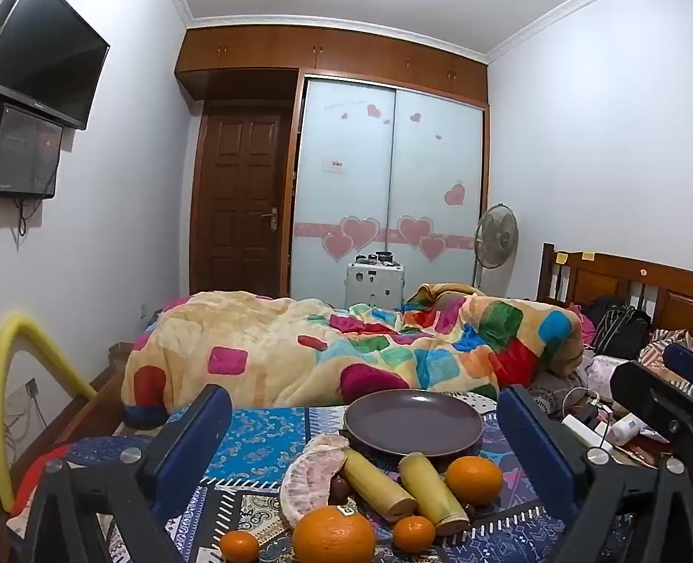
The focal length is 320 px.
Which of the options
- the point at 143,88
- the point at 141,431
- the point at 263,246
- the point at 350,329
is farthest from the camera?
the point at 263,246

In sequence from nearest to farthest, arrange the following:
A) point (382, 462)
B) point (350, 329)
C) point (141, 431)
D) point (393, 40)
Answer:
point (382, 462), point (141, 431), point (350, 329), point (393, 40)

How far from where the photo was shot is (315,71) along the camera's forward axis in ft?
6.624

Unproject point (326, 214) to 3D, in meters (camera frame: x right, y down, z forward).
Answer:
(-0.144, -0.476, 2.266)

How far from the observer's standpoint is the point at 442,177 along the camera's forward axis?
7.594 ft

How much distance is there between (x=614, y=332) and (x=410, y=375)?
885 mm

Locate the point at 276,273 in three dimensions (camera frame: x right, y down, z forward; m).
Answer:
(-0.625, -0.075, 2.824)

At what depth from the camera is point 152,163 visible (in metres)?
1.903

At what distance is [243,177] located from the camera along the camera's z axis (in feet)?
8.788

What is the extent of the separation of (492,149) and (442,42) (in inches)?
41.26

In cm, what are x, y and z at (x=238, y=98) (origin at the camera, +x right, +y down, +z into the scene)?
(-102.3, -169.9, 252.1)

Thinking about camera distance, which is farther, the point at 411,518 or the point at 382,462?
the point at 382,462

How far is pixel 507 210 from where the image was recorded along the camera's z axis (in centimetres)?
187.9

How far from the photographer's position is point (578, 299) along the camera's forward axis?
1.391 meters

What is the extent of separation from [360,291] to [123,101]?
1903 millimetres

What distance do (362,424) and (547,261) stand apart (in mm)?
1722

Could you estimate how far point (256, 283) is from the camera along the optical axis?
282.0cm

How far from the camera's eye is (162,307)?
2311 mm

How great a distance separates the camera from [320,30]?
1.961 meters

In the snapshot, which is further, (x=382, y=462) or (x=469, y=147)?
(x=469, y=147)

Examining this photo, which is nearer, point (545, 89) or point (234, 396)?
point (234, 396)

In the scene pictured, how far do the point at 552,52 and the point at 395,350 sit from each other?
7.144 ft

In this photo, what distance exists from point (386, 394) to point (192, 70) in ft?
8.577
